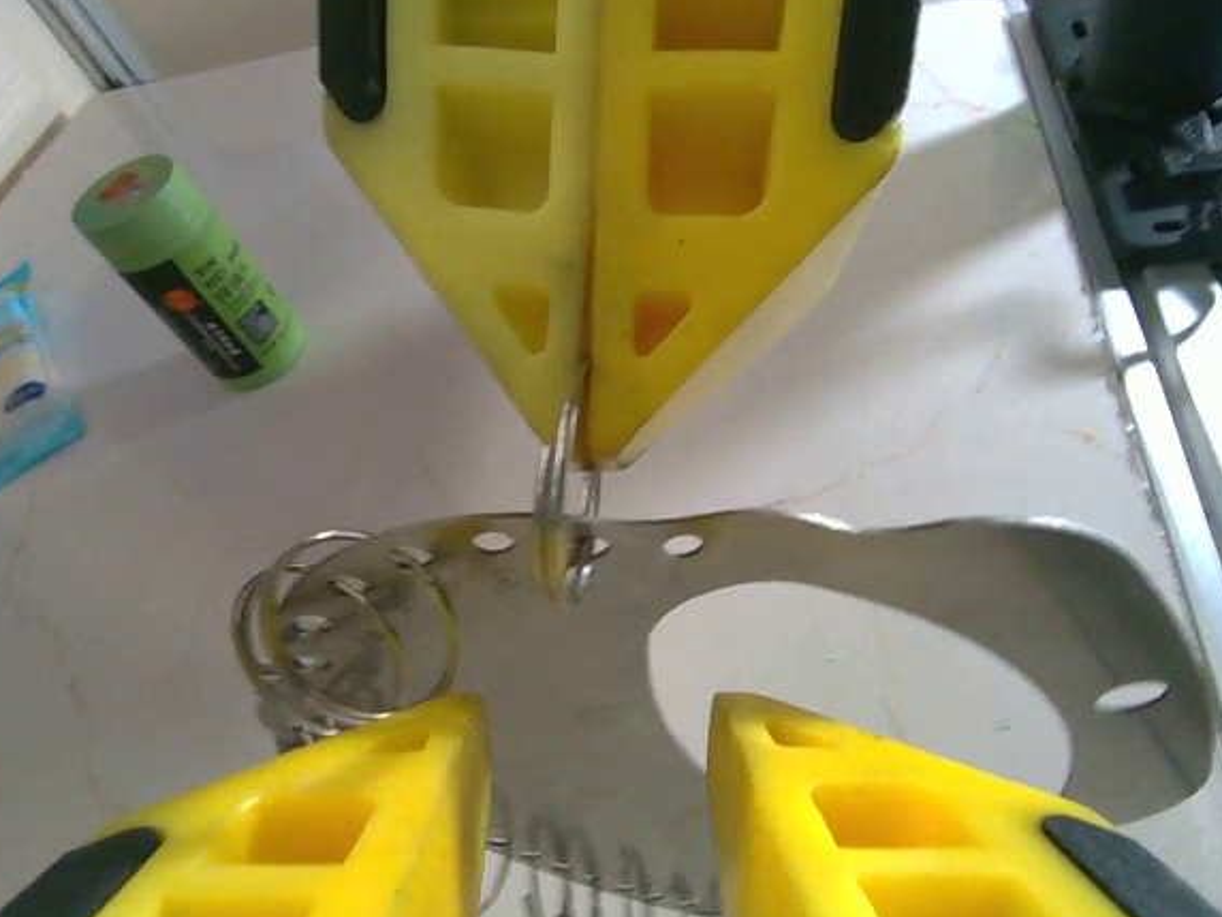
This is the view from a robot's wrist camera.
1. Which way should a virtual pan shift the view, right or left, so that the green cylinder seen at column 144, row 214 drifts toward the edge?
right
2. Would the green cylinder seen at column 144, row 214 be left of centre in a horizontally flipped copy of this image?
no
